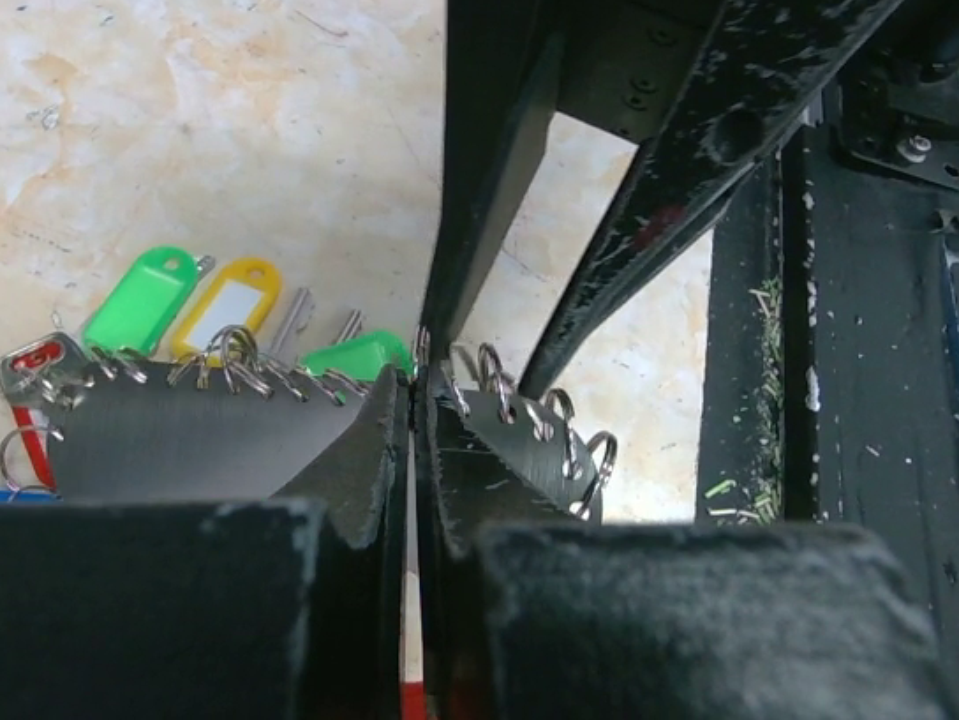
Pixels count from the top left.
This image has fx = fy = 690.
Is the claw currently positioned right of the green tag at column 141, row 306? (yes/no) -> yes
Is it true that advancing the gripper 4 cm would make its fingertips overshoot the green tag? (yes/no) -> no
